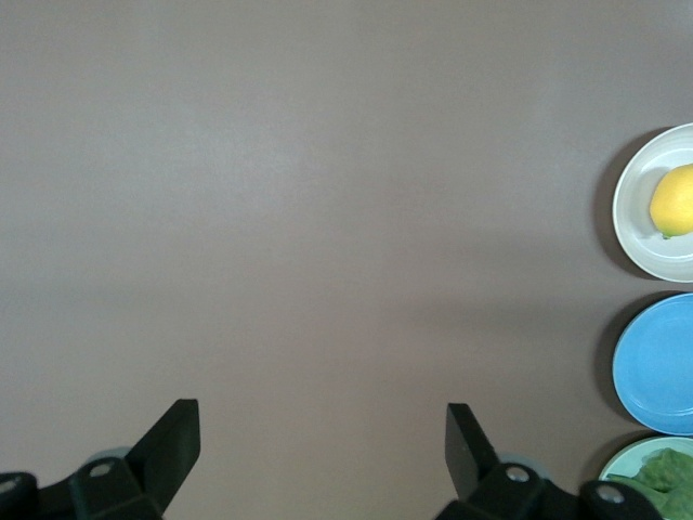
Operator: Which one is closer to the lens, pixel (148, 447) or the lemon at (674, 200), in this image? Tell me briefly.
Robot: Going with pixel (148, 447).
Operator: Can you tell how far pixel (658, 467) is from the camera? Tell me briefly.
Robot: That's 23.0 inches.
Operator: Pixel (159, 358) — depth? Tell me briefly.
Robot: Maybe 24.0 inches.
Operator: Looking at this photo, what's the depth of pixel (405, 158)? Tell me briefly.
Robot: The camera is 21.6 inches from pixel (405, 158).
Operator: How far is pixel (264, 176) from me, looking through this camera? Tell me briefly.
Robot: Approximately 22.1 inches.
Operator: Estimate the distance that separates the lemon at (674, 200) and pixel (264, 176). Tell me briefly.
Robot: 19.8 inches
Operator: Calculate the distance from pixel (336, 466) to pixel (159, 358). Tell me briefly.
Robot: It's about 12.0 inches.
Operator: How far back from the lens is pixel (308, 263)? Tell me briefly.
Robot: Its depth is about 22.7 inches.
